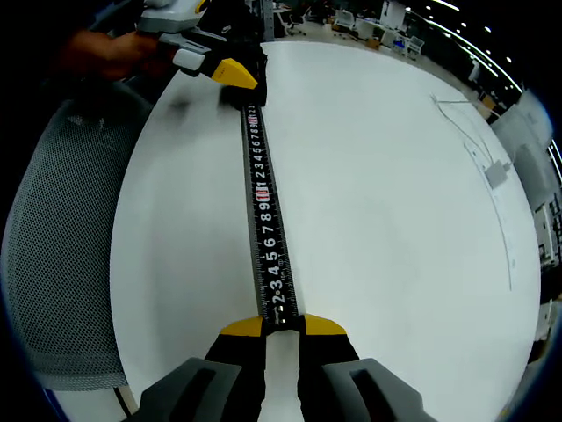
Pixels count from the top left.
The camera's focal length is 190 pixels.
[INFO] z offset point (201, 88) from point (289, 285): 9.6 centimeters
[INFO] point (432, 283) camera depth: 12.1 centimeters
[INFO] point (303, 105) distance from viewpoint: 18.4 centimeters
[INFO] distance camera to point (157, 282): 12.5 centimeters
